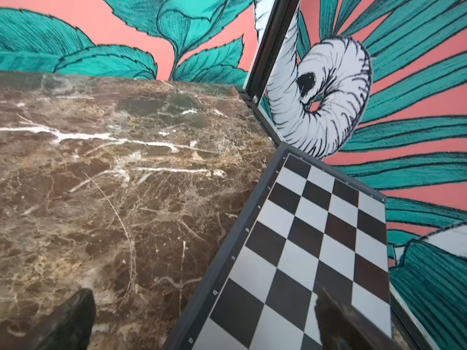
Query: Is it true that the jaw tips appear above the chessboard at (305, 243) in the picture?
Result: no
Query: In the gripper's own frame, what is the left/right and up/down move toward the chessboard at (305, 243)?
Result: 84 mm to the right, then 43 mm down
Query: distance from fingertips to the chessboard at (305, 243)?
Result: 122 mm
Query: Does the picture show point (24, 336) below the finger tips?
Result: yes
